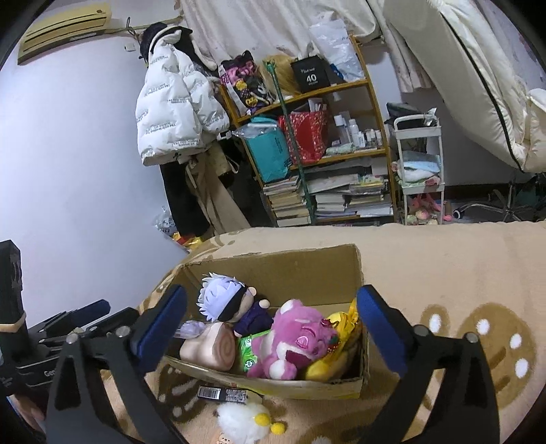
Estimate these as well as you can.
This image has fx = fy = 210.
What's the camera's distance to the surface at (345, 140), in millimeters?
937
What's the camera's distance to the blanket at (443, 273), in millimeters?
238
What's the camera's distance to the box at (327, 273), in millimeters?
242
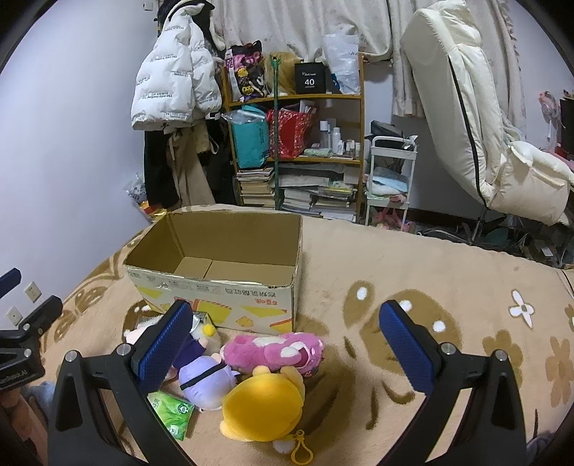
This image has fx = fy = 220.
What's the camera's distance to the white trolley at (391, 179), in millimeters?
920
What's the camera's distance to the pink plush at (274, 350), in millimeters?
218
What's the camera's distance to the open cardboard box at (222, 290), in millimeters?
235
